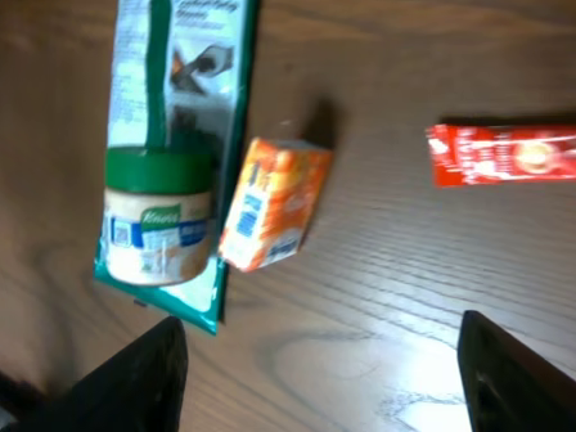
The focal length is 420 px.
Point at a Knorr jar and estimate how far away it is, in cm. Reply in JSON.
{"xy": [157, 179], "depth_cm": 24.7}
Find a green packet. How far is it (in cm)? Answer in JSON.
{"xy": [183, 50], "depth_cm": 29.0}
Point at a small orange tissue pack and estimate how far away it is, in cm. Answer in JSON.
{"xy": [286, 166], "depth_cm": 22.0}
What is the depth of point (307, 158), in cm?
23.6
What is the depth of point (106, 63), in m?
0.353
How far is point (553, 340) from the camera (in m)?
0.212
